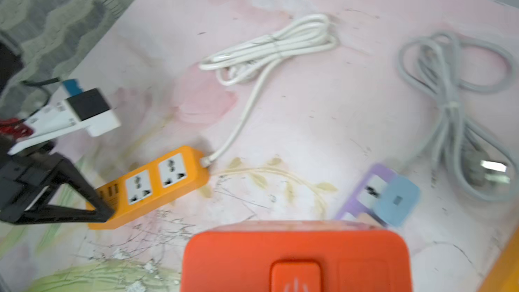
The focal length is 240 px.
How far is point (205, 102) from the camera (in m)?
0.361
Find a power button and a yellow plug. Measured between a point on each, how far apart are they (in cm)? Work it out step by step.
Power button: at (295, 277), depth ≈ 5.6 cm
Yellow plug: at (172, 175), depth ≈ 30.2 cm
Offset in the image plane ≈ 15.6 cm
Depth offset = 30.2 − 5.6 = 24.6 cm
Distance = √(offset in the image plane² + depth offset²) = √(15.6² + 24.6²) = 29.1 cm
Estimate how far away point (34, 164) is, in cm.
24.4
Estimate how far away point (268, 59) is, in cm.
34.7
